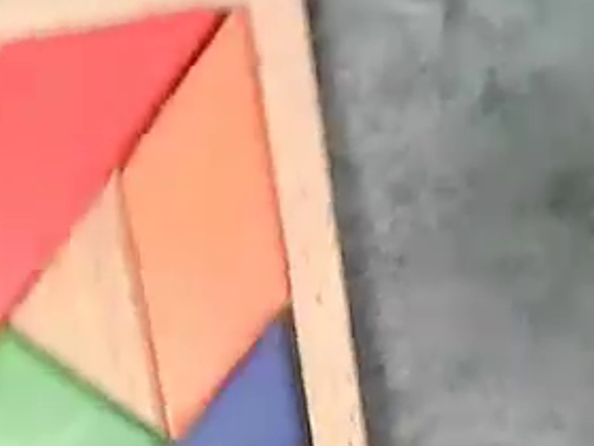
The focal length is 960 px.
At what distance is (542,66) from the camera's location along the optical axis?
0.176m

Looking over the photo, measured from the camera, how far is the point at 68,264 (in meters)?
0.186

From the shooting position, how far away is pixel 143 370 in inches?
7.27

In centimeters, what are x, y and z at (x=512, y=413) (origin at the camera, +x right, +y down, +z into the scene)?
(4.3, 3.7, 18.6)

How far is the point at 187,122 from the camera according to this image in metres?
0.182

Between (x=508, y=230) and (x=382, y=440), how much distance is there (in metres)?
0.048

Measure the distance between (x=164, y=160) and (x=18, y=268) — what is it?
0.036 m

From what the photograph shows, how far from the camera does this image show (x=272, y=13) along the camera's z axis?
6.99 inches

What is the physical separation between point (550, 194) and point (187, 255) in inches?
2.73

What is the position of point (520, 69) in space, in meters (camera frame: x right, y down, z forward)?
(0.040, -0.028, 0.176)

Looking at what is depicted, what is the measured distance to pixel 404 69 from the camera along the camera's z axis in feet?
0.587

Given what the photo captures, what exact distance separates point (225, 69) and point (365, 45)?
0.085 feet

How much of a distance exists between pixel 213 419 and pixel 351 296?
3.6 cm

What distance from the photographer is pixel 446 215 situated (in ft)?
0.607

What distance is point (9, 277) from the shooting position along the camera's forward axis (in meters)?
0.187

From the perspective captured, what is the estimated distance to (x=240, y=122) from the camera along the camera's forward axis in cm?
18.1

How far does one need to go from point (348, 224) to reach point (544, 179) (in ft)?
0.123

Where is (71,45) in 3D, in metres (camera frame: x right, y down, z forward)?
(-0.042, -0.032, 0.185)
